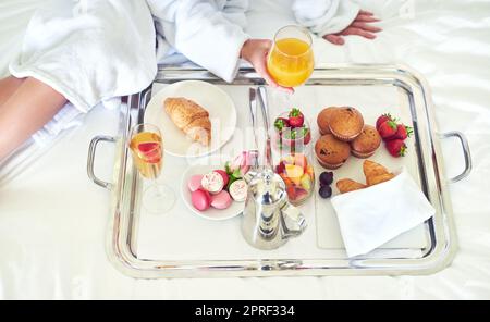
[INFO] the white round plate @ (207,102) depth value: 1.56 m
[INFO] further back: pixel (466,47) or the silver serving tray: pixel (466,47)
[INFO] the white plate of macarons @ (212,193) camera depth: 1.43 m
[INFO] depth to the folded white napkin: 1.40 m
